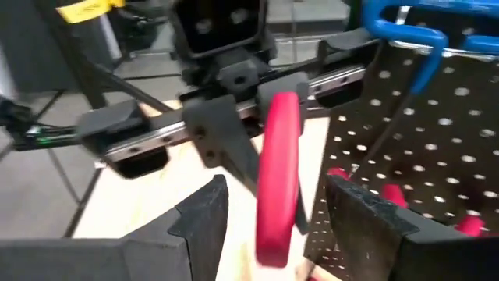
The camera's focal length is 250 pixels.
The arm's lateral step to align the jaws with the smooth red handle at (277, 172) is 0.2 centimeters to the left.
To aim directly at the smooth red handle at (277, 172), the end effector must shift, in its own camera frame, up.
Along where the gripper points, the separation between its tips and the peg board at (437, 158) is 9.3 centimeters.
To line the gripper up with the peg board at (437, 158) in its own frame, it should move 14.1 centimeters to the right and 3.0 centimeters down.
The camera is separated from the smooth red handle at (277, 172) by 9.3 centimeters.
